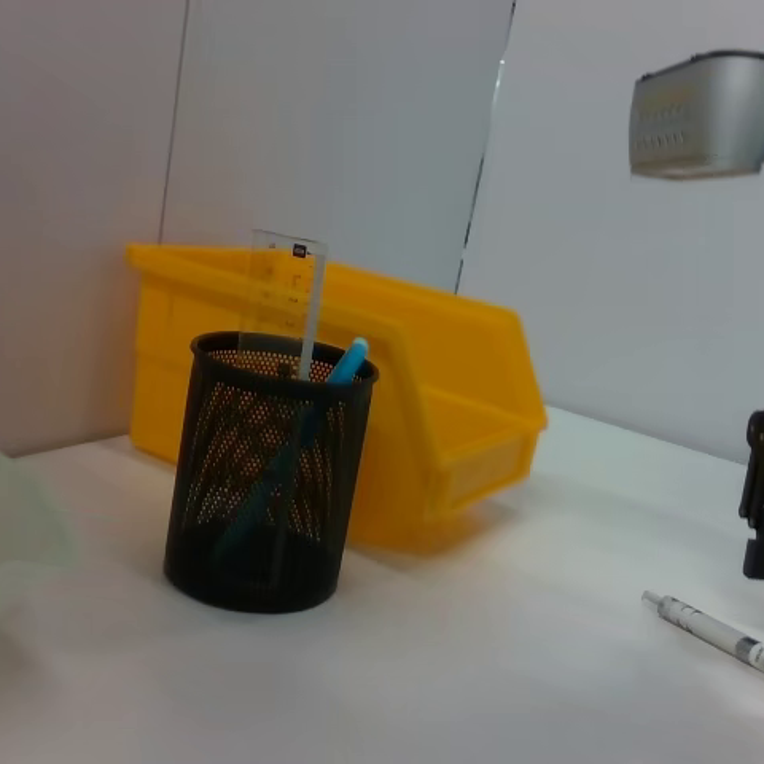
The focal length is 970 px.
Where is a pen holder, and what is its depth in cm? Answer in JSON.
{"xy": [271, 441], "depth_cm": 39.6}
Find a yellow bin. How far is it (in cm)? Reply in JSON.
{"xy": [457, 413], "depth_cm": 59.1}
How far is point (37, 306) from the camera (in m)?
0.52
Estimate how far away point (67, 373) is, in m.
0.55
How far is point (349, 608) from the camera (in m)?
0.43
